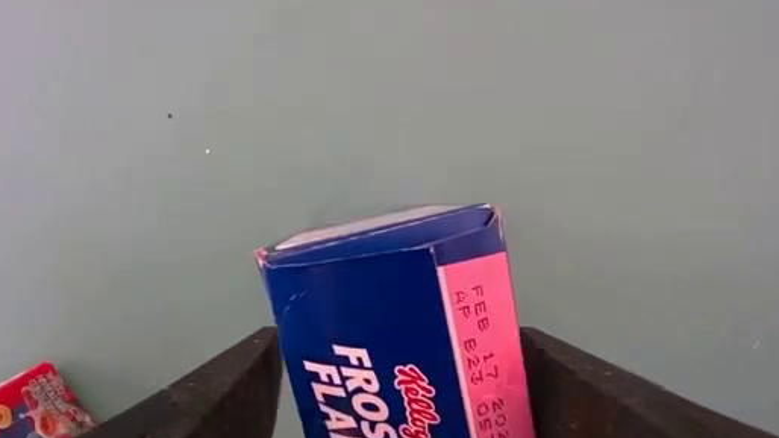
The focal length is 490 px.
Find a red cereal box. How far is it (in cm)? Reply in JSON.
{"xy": [28, 414], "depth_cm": 18.4}
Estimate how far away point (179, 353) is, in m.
0.209
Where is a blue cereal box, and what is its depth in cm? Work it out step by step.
Position in the image: (388, 285)
Edges: (296, 400), (522, 362)
Size in pixels = sqrt((522 - 296)^2 + (400 - 362)^2) = 229 px
True size ≈ 4.1 cm
Distance from the camera = focal length * true size / size in pixels = 490 * 4.1 / 229 = 8.8 cm
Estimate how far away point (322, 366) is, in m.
0.088
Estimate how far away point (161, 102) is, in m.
0.196
